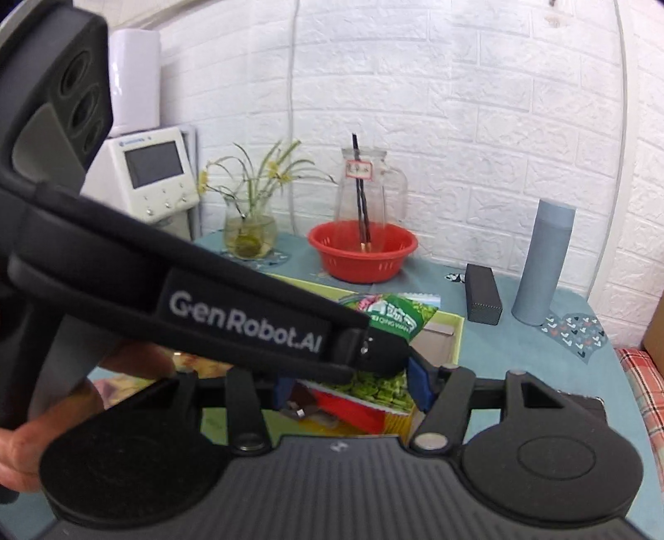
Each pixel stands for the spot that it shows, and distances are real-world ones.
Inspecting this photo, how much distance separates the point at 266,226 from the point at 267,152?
193mm

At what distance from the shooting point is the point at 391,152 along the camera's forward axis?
1.787ft

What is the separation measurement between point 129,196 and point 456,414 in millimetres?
727

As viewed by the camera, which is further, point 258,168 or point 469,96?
point 258,168

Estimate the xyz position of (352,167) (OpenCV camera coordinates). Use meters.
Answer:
(0.016, -0.176, 0.478)

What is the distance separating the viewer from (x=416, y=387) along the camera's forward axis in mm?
115

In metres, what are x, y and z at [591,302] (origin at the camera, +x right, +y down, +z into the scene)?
(0.515, 0.054, 0.483)

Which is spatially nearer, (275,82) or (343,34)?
(343,34)

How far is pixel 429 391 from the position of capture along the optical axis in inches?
4.02

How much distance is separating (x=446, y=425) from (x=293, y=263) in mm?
527

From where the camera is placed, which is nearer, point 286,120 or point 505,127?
point 505,127

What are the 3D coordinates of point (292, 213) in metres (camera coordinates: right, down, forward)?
(-0.114, -0.143, 0.682)

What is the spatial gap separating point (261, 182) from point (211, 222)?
0.295 metres

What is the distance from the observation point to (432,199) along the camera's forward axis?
1.815 ft

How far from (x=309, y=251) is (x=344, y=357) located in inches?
22.17

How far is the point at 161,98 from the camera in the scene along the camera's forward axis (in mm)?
679

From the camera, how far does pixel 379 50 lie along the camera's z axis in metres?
0.463

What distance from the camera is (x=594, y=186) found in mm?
409

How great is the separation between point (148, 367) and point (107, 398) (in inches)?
8.09

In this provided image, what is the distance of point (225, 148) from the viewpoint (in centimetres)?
67.4

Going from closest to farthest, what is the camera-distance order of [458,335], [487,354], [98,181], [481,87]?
[458,335] < [487,354] < [481,87] < [98,181]

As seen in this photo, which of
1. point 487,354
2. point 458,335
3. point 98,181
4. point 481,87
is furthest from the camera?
point 98,181

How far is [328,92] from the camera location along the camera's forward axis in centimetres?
53.4
